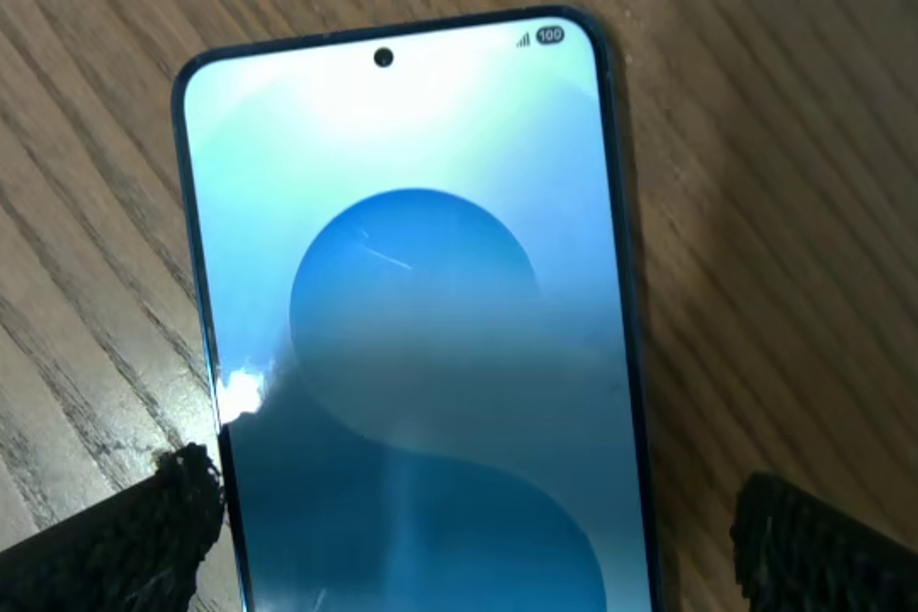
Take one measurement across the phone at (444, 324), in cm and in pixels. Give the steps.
Physical span ~ 7.8 cm
Edge pixels: (207, 350), (633, 305)
Span in the image = sqrt((633 - 207)**2 + (350 - 305)**2) = 428 px
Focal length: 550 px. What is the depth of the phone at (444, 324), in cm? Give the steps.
Depth = focal length * physical span / span in the image = 550 * 7.8 / 428 = 10.0 cm
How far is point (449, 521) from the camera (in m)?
0.101
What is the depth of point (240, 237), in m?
0.099
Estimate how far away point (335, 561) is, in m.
0.102
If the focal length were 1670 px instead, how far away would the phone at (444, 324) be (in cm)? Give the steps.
Depth = focal length * physical span / span in the image = 1670 * 7.8 / 428 = 30.4 cm
